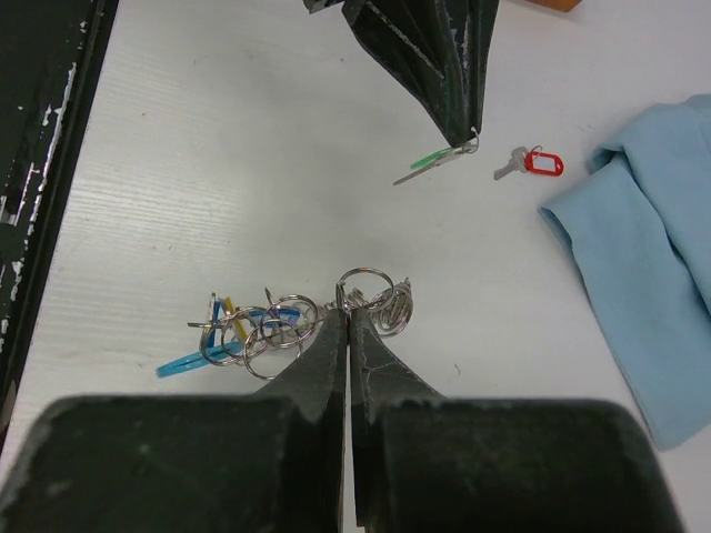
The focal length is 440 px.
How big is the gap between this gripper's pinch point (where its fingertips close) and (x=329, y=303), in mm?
184

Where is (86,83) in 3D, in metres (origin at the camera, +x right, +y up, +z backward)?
(-0.189, 0.130, -0.302)

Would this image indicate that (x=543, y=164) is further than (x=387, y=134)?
Yes

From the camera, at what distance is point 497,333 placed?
0.379 meters

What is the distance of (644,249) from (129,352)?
43.9 centimetres

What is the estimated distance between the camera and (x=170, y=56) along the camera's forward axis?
0.325 m

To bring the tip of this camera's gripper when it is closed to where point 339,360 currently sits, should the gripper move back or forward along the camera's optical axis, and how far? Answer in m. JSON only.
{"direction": "back", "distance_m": 0.052}

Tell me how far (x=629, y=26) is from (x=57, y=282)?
2.115ft

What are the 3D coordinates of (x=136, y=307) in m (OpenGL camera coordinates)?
(-0.147, -0.026, -0.289)

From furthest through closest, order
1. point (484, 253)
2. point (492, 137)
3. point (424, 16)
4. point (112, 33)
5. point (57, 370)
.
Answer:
point (492, 137), point (484, 253), point (112, 33), point (57, 370), point (424, 16)

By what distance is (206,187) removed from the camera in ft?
1.042

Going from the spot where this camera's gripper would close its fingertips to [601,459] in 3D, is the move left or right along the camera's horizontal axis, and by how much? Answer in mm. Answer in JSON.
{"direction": "right", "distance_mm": 20}

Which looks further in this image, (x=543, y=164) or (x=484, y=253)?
(x=543, y=164)

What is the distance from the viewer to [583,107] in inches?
18.27

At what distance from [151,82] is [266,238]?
142 mm

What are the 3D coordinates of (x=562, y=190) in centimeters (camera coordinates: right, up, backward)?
(20.8, 7.8, -43.3)

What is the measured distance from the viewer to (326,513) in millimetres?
67

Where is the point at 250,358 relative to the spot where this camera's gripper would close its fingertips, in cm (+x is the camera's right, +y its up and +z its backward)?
(-7.0, -4.5, -14.9)

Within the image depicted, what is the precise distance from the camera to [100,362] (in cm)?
27.7

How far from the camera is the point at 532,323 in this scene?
39.3cm

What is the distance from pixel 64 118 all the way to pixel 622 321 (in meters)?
0.496

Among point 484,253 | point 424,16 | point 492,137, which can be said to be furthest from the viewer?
point 492,137

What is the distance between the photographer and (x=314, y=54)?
366 mm

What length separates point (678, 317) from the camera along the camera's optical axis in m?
0.402

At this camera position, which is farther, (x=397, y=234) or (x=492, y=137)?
(x=492, y=137)

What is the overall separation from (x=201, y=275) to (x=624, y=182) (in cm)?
38.1

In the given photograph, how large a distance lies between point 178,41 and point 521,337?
1.226ft
